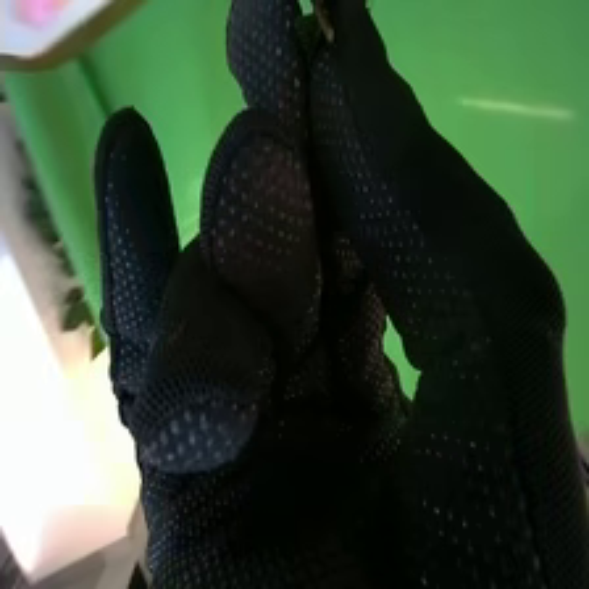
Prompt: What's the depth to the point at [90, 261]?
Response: 88.7 centimetres

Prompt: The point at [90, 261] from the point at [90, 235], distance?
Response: 4.9 centimetres

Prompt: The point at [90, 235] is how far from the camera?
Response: 86.7 centimetres

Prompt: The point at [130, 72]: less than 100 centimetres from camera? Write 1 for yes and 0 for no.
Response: 1

